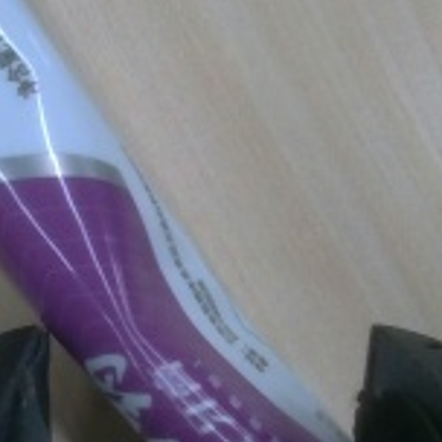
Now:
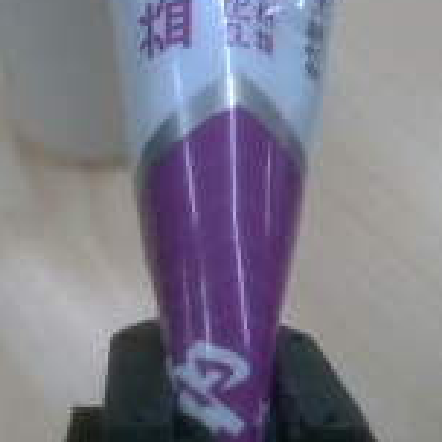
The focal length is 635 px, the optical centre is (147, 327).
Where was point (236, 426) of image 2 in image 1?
moved
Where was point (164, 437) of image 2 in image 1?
on the gripper
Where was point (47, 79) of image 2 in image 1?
out of view
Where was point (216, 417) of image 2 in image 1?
moved
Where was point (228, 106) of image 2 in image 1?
moved
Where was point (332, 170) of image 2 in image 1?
out of view
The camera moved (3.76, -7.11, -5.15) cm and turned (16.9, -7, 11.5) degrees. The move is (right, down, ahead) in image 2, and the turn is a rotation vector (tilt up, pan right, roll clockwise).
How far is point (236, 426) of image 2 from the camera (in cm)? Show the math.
In image 1: it moved, so can't triangulate
Depth ≈ 8.3 cm
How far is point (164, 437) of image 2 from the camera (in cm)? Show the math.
In image 1: it moves with the camera, so can't triangulate
Depth ≈ 7.4 cm
